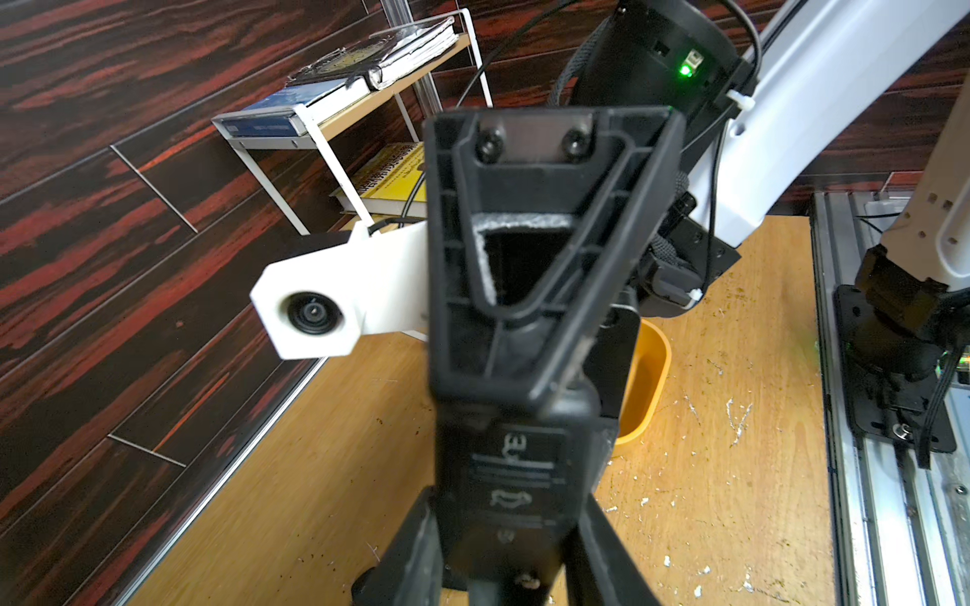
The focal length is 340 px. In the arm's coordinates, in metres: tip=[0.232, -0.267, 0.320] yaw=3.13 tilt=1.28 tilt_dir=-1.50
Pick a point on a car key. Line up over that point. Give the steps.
Car key: pixel (521, 472)
Where the gripper would land: (497, 498)
Gap right in the picture ≈ 0.012 m
Gap up in the picture ≈ -0.006 m (measured parallel to the ground, though from here the point appears above the landing spot)
Picture right, in the arm's axes = (cos(yaw), sin(yaw)) = (cos(3.13), sin(3.13)) = (-1.000, 0.012)
Picture up, in the arm's axes = (-sin(yaw), cos(yaw)) = (-0.012, -1.000)
Move = gap right × picture right + gap up × picture up = 0.012 × (-1.000, 0.012) + (-0.006) × (-0.012, -1.000) = (-0.012, 0.006) m
New position = tip + move = (0.232, -0.267) + (-0.012, 0.006) = (0.220, -0.261) m
Length of the move = √((-0.012)² + 0.006²) = 0.013 m
Lined up to begin with (within 0.02 m)? 0.013 < 0.02, so yes
